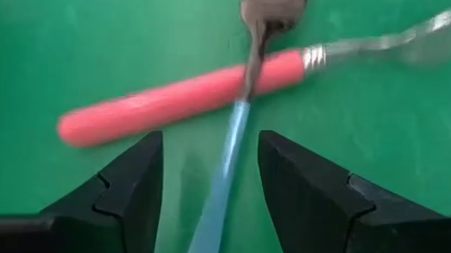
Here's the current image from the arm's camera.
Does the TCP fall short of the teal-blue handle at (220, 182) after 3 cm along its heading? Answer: nope
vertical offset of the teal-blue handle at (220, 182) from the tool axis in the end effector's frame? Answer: down: 2.2 cm
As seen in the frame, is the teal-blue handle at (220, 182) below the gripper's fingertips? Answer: yep
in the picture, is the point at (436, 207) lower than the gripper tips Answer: yep
